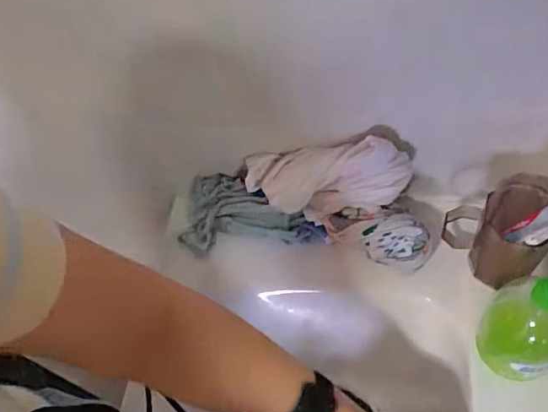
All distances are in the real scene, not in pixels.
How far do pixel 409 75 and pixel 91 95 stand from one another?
0.317m

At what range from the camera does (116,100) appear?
56.3cm

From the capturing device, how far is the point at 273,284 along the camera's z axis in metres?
0.596

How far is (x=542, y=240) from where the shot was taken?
43.9 cm

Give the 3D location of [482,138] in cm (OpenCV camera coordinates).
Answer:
(22.0, -7.0, 51.6)

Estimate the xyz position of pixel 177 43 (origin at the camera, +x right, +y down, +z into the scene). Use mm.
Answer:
(-83, -144, 505)

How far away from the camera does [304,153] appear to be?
0.561 meters

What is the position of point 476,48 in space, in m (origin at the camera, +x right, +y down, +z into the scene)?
(0.183, -0.139, 0.451)

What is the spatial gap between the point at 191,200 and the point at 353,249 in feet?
0.653

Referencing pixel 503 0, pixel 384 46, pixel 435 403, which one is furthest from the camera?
pixel 435 403

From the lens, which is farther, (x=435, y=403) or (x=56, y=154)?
(x=56, y=154)

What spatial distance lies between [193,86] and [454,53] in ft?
0.834

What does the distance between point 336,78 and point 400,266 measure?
205 mm

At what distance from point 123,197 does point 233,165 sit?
0.439 ft

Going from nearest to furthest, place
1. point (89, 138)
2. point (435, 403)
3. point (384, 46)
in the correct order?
1. point (384, 46)
2. point (435, 403)
3. point (89, 138)

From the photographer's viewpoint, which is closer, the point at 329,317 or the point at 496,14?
the point at 496,14

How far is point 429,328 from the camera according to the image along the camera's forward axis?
0.541 metres

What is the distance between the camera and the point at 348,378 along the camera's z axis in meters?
0.578

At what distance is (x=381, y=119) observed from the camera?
1.721 ft

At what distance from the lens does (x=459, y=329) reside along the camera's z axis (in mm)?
526

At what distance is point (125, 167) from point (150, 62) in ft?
0.436

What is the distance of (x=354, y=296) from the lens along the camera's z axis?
568mm

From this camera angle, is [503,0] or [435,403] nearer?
[503,0]
